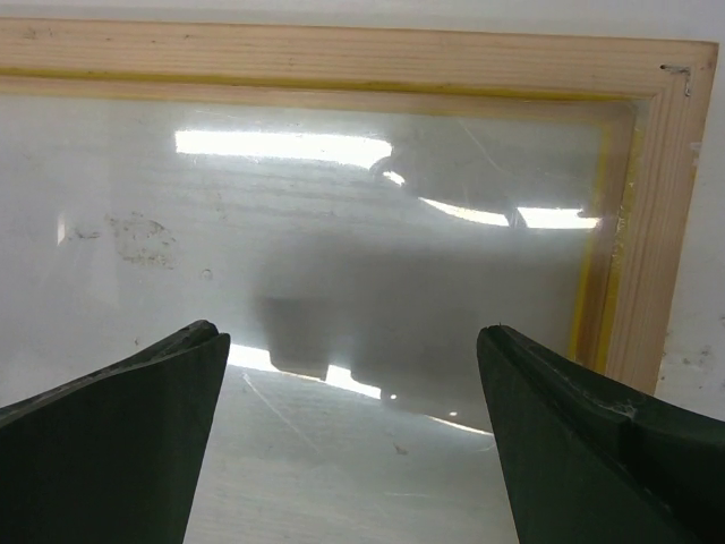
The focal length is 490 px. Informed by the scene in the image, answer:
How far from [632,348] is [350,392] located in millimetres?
91

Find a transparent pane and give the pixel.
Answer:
[110,226]

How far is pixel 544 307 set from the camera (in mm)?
159

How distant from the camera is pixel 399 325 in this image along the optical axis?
0.545ft

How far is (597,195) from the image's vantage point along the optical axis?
0.492 ft

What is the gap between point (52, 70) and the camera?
159mm

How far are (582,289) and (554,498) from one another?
3.11 inches

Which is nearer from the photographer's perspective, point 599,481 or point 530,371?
point 599,481

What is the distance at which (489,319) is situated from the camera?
16.2 centimetres

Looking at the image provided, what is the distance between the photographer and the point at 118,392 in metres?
0.088

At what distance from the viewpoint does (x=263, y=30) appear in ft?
0.463

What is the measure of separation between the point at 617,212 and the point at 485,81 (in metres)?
0.058

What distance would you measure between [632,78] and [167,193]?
14.6 cm

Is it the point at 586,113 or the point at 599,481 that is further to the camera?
the point at 586,113

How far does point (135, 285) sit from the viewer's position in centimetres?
17.7

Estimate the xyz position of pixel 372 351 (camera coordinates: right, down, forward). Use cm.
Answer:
(0.3, 2.7, 16.9)

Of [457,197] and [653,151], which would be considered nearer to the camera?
[653,151]

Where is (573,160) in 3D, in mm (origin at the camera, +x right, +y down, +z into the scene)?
(64, -34, 149)
